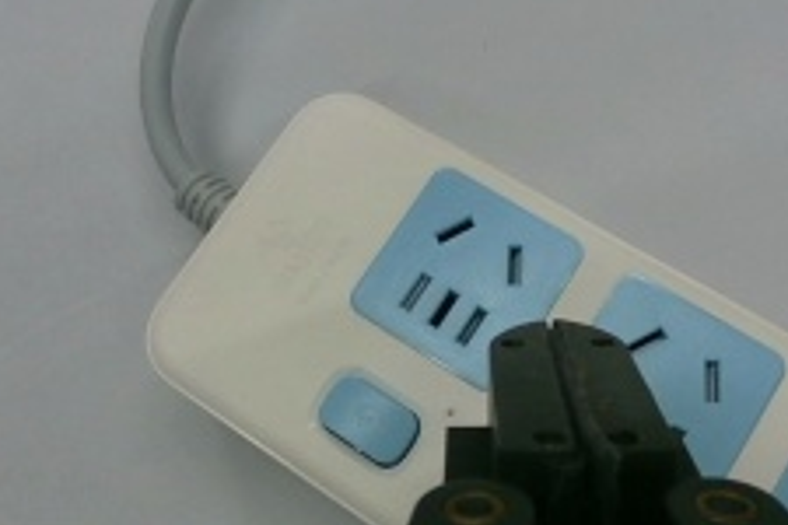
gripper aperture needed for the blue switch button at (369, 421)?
about 0.012 m
